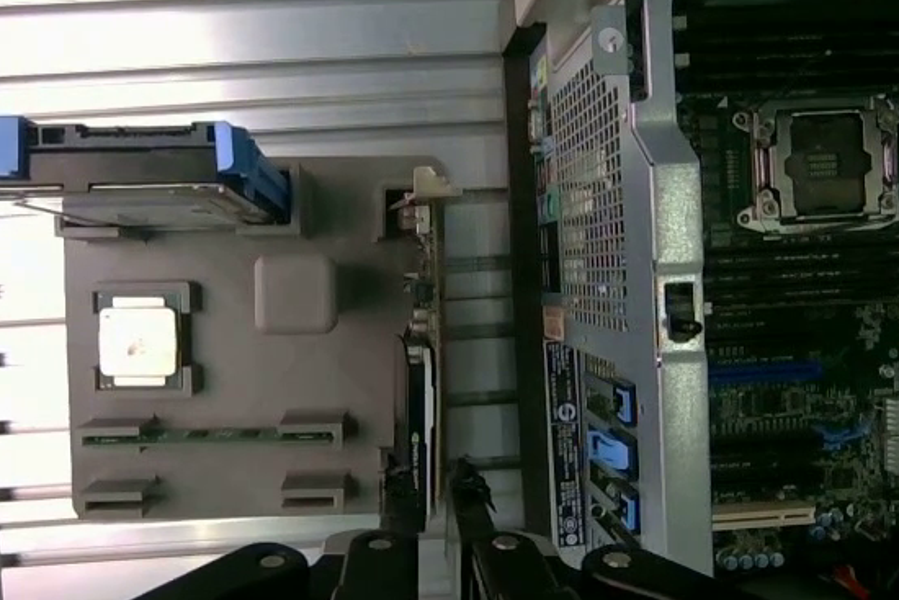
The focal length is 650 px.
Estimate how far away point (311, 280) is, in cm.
23.3
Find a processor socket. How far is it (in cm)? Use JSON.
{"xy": [822, 152], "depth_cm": 36.2}
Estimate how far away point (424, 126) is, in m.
0.377
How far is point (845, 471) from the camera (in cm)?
37.1
